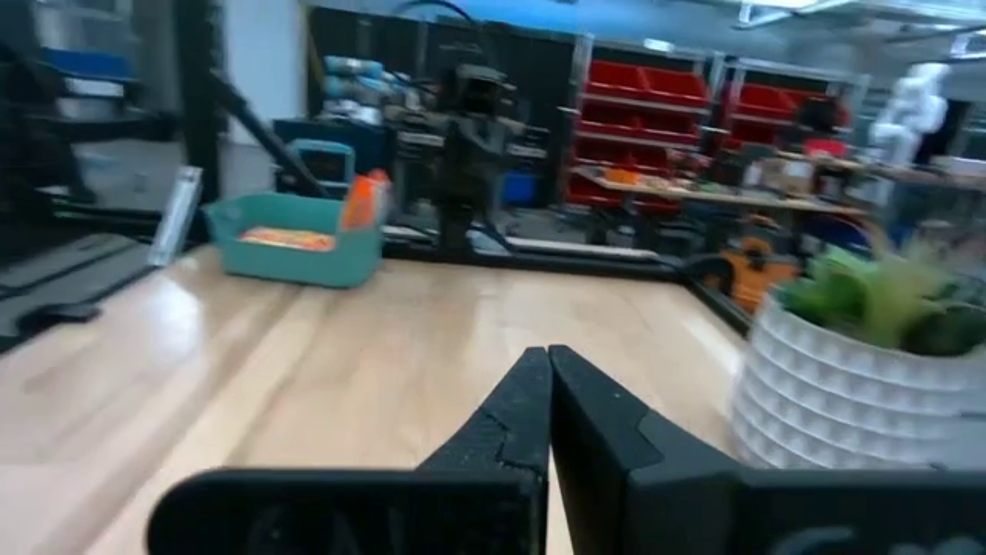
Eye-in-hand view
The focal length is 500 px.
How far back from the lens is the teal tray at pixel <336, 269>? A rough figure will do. 0.54 meters
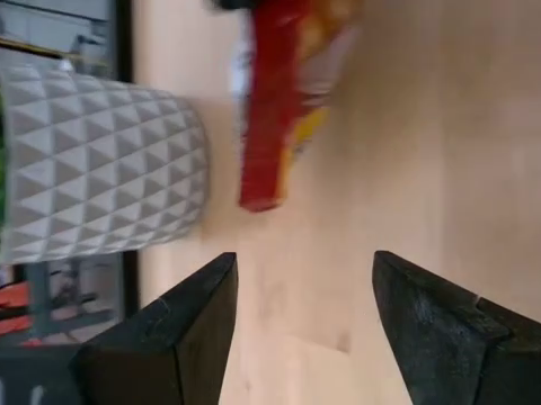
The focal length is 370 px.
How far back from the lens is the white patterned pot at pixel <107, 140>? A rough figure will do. 0.22 meters
